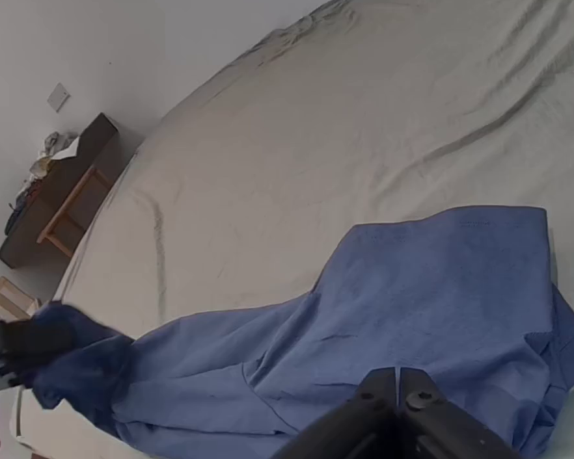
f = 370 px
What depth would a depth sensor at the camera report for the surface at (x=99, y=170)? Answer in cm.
161.2 centimetres.
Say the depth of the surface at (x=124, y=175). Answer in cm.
137.8 centimetres.
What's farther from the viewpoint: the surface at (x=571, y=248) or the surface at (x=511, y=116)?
The surface at (x=511, y=116).
